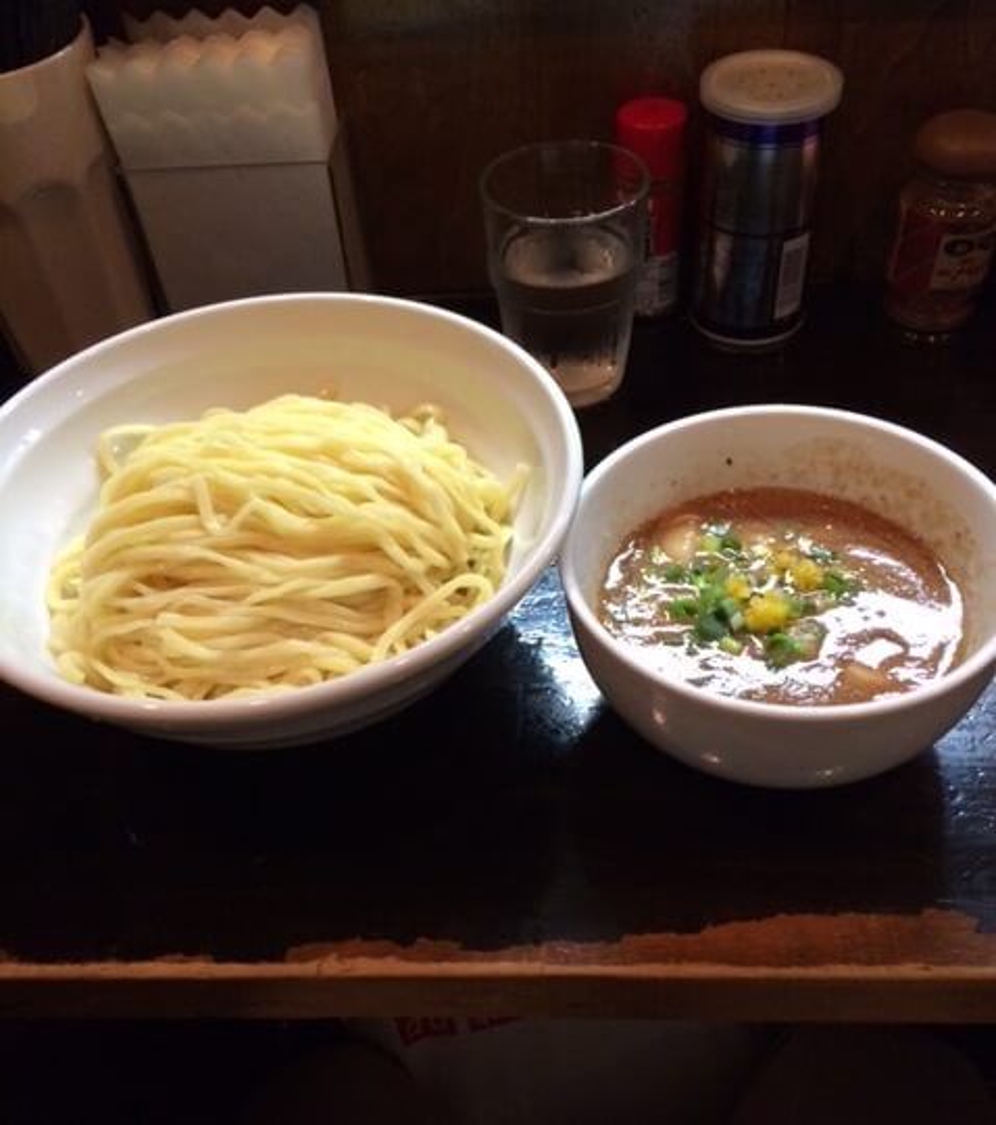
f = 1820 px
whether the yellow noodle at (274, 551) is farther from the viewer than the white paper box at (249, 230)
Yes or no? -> no
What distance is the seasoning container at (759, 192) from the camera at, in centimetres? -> 71.9 centimeters from the camera.
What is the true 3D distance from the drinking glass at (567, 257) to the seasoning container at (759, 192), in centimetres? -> Estimated: 8.0 centimeters.
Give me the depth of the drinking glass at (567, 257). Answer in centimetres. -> It's roughly 73.3 centimeters from the lens.
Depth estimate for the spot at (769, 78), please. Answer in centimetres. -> The spot at (769, 78) sits about 71.2 centimeters away.
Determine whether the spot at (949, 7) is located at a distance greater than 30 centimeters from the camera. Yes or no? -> yes
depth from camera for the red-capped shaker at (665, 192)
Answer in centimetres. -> I'd estimate 74.4 centimeters.
